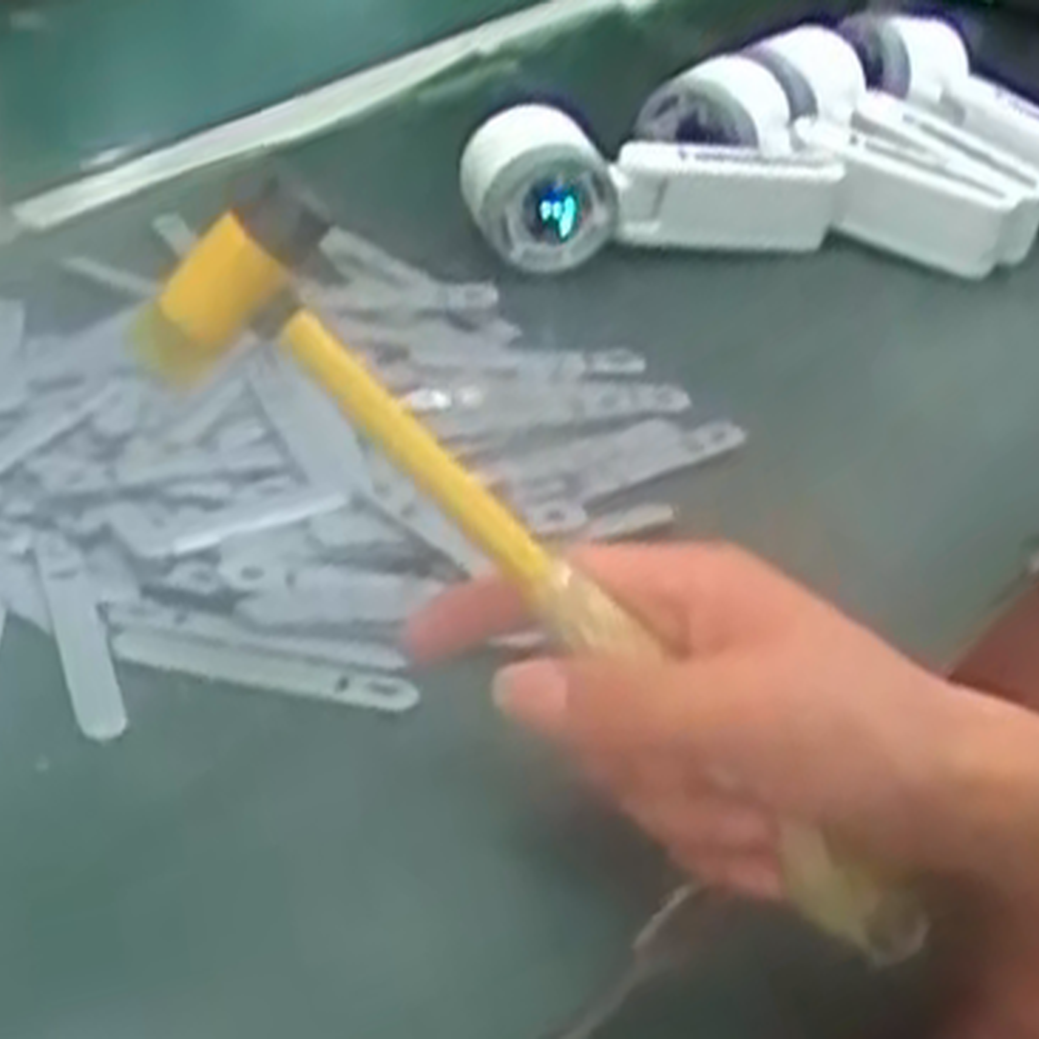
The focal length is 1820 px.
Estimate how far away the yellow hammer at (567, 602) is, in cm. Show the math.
Opposite edges: (192, 243), (911, 956)
Physical span across the view: about 27.2 cm
Span in pixels = sqrt((911 - 192)^2 + (956 - 243)^2) = 1013 px
Distance from the camera = focal length * physical span / span in pixels = 1820 * 27.2 / 1013 = 48.9 cm
